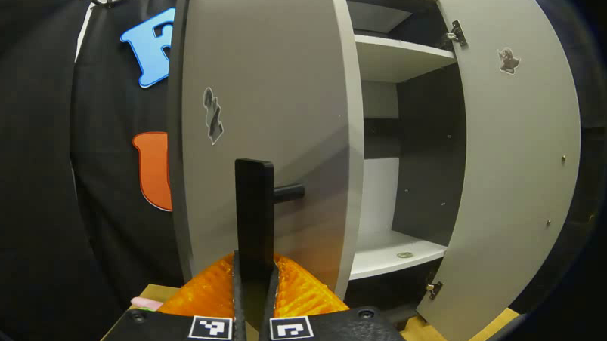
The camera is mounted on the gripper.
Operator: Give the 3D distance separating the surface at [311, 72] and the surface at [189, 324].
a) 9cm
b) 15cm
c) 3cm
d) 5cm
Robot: b
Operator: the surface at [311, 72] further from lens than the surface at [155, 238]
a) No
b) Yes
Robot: a
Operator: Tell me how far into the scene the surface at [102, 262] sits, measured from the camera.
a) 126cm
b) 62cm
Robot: b
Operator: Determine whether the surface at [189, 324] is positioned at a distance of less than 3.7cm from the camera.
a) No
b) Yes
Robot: a
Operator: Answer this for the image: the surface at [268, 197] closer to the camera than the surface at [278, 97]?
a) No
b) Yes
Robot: b
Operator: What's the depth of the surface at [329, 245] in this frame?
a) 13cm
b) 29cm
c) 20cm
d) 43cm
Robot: a
